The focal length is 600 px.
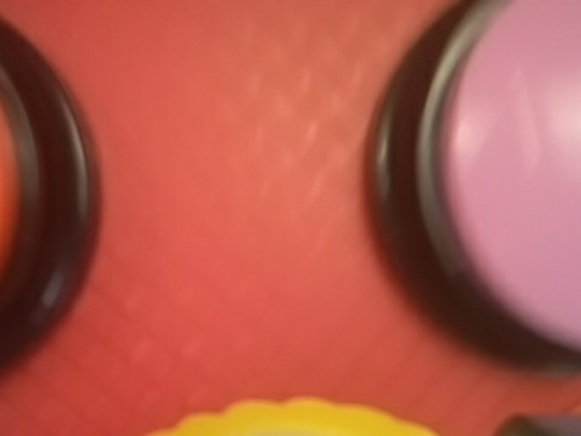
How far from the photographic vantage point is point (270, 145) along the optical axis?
13.4 cm

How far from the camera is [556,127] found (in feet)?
0.331

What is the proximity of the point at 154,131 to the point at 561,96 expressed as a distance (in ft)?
0.266

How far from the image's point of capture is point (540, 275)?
10.1cm

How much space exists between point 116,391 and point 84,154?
51mm

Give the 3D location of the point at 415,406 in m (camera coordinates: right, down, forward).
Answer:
(0.028, 0.042, 0.131)

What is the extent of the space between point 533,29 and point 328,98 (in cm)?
4.7

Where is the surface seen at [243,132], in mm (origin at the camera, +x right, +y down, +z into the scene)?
(-10, -19, 134)

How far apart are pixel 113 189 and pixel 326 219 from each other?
0.154ft

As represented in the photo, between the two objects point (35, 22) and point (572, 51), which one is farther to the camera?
point (35, 22)

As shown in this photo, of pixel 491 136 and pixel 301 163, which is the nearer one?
pixel 491 136

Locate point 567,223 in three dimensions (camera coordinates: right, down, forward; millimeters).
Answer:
(47, 1, 101)

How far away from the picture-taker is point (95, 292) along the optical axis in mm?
129

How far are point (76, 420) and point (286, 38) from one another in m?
0.096

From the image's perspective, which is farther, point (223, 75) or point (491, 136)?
point (223, 75)

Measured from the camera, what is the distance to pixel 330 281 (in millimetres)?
132

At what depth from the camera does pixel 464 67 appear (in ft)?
0.334

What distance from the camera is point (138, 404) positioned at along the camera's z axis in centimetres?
12.8

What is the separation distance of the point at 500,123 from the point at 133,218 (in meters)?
0.077

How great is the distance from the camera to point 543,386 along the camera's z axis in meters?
0.132

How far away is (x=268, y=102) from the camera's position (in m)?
0.135
